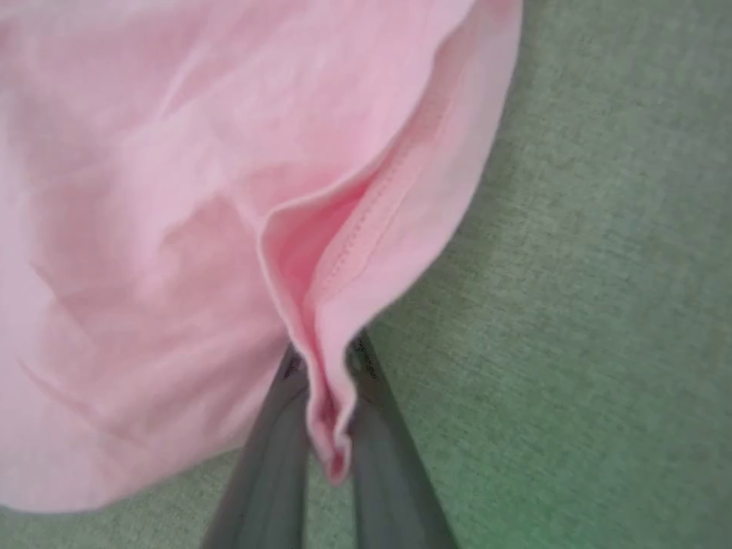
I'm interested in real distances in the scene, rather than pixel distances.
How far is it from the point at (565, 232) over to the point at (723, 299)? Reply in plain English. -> That's roughly 4.2 cm.
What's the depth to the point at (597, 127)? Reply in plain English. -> Depth: 10.6 cm.
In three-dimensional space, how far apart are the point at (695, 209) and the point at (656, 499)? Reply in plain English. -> It's about 7.4 cm.
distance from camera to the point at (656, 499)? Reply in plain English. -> Looks like 9.5 cm.
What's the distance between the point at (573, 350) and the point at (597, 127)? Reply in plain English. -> Around 6.0 cm, point to point.
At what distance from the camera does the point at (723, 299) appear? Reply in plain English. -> About 9.9 cm from the camera.
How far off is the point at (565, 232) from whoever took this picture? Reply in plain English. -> I'd estimate 10.3 cm.
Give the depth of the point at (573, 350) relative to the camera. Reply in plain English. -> Approximately 10.0 cm.
